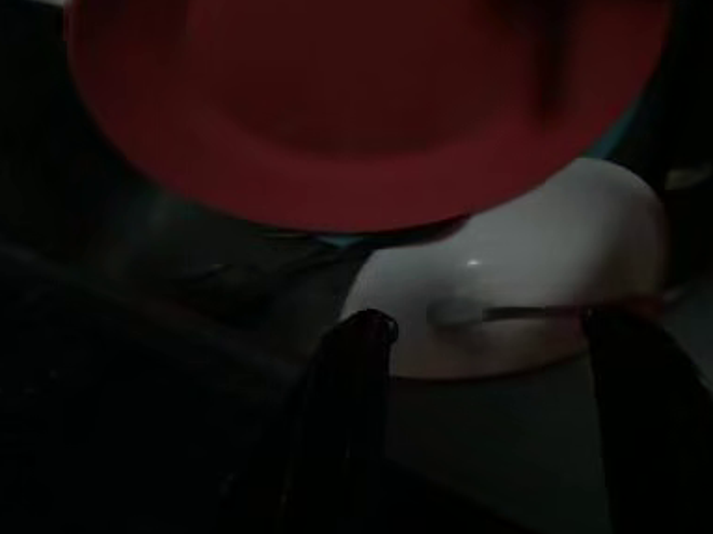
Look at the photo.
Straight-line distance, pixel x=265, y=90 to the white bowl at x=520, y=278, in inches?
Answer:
Taking depth into account, pixel x=265, y=90 and the white bowl at x=520, y=278 are 5.0 in apart.
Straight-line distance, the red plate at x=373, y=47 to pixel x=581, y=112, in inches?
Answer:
Taking depth into account, the red plate at x=373, y=47 and pixel x=581, y=112 are 3.4 in apart.
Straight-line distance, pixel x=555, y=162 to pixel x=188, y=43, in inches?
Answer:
Taking depth into account, pixel x=555, y=162 and pixel x=188, y=43 are 6.0 in apart.
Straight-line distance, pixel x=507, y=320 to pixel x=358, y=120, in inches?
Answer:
Taking depth into account, pixel x=507, y=320 and pixel x=358, y=120 are 4.1 in apart.
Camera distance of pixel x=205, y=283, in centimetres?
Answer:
Relative to the camera, pixel x=205, y=283 sits at a depth of 37.6 cm.
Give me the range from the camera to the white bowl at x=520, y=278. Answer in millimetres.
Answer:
The white bowl at x=520, y=278 has a depth from the camera of 311 mm.
